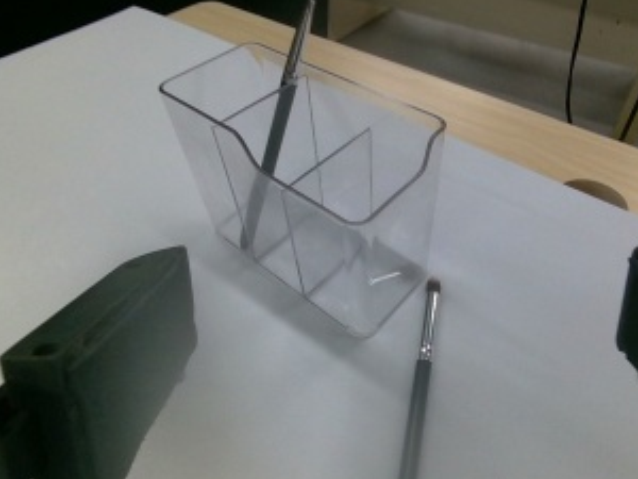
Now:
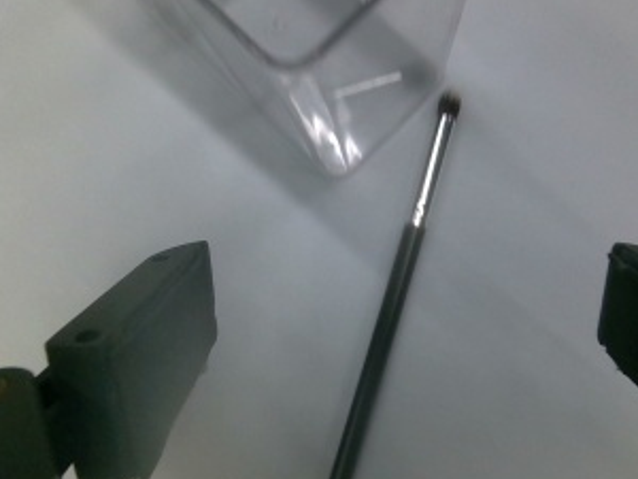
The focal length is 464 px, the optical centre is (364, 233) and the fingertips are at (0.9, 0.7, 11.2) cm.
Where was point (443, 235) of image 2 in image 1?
[445, 368]
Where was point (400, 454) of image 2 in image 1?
out of view
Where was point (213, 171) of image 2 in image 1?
[274, 339]
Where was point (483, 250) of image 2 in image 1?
[476, 375]
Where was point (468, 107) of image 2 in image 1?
[446, 288]
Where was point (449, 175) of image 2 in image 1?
[441, 330]
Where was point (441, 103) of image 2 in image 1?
[428, 284]
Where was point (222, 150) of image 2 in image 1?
[280, 326]
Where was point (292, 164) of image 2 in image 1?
[330, 333]
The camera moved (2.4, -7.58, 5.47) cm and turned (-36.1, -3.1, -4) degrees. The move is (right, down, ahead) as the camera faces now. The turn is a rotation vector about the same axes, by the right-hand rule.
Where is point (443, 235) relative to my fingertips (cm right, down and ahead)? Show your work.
In image 1: (445, 368)
Lens distortion: small
Without the rotation = (445, 368) rotated by (36.1, 3.1, 4) degrees = (474, 72)
Shift in y = 72 - 235 = -163 px
Pixels from centre = 72 - 233 = -161 px
Depth = (focal length * move down - pixels from centre * move ahead) / shift = (464 * (-7.58) - (-161) * 5.47) / (-163) = (-3517.12 - (-880.67)) / (-163) = -2636.45 / (-163) = 16.2 cm
Right of the camera = (x - centre x) * depth / focal length = (443 - 364) * 16.2 / 464 = 2.8 cm
Down from the camera = (y - centre y) * depth / focal length = (235 - 233) * 16.2 / 464 = 0.1 cm
Offset = (right, down, depth) - fingertips = (2.8, 0.1, 16.2) - (0.9, 0.7, 11.2) = (1.9, -0.6, 5.0) cm
Between the fingers? no
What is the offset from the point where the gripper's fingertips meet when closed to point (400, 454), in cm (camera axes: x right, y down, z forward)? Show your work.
In image 1: out of view, so can't triangulate
Depth ~ 15.5 cm
Right of the camera = (x - centre x) * depth / focal length = (400 - 364) * 15.5 / 464 = 1.2 cm
Down from the camera = (y - centre y) * depth / focal length = (454 - 233) * 15.5 / 464 = 7.4 cm
Offset = (right, down, depth) - fingertips = (1.2, 7.4, 15.5) - (0.9, 0.7, 11.2) = (0.3, 6.7, 4.3) cm
Between the fingers? no
